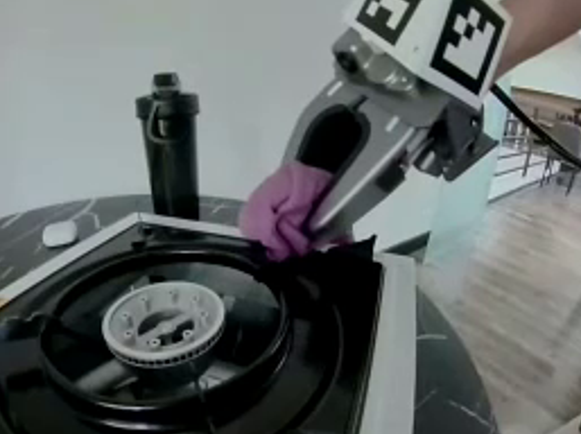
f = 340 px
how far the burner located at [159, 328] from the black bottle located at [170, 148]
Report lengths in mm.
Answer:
335 mm
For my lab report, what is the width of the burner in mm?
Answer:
67 mm
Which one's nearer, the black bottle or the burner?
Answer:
The burner
